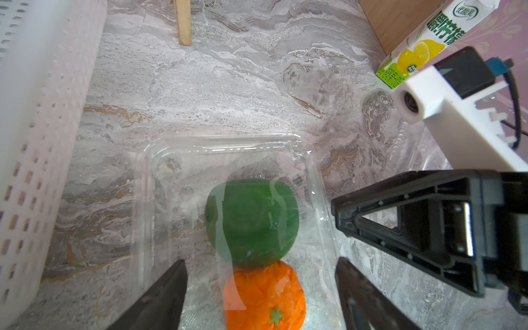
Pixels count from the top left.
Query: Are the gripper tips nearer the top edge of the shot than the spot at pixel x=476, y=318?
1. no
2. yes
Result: 2.
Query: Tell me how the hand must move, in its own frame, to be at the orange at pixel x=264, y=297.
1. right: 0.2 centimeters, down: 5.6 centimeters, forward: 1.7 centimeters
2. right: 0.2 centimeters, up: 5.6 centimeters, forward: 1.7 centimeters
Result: 1.
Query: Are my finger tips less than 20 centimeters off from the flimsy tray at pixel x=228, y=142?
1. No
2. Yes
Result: 2.
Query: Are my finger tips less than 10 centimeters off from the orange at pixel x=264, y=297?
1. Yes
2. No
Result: 1.
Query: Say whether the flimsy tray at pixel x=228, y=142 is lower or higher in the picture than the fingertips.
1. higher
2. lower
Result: 1.
